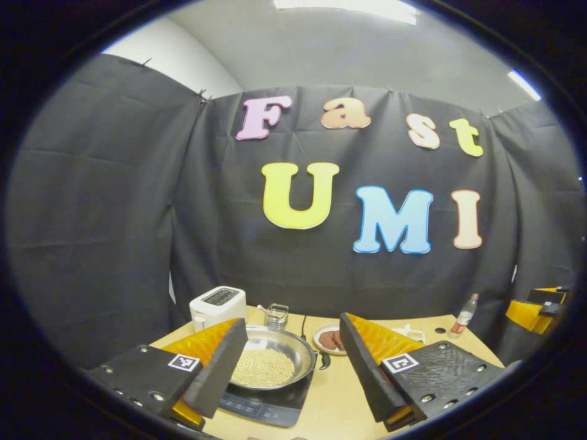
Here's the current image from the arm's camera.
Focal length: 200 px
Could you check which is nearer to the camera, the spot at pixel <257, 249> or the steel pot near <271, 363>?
It looks like the steel pot near <271, 363> is nearer.
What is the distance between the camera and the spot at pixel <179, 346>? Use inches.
Its depth is about 3.1in.
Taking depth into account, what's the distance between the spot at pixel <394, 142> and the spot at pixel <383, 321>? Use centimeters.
Somewhere around 93.3cm.
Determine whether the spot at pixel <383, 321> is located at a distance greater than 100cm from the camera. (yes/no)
No
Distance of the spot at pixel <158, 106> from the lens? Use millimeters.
About 723mm from the camera.
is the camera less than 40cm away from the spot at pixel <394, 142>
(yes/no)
No
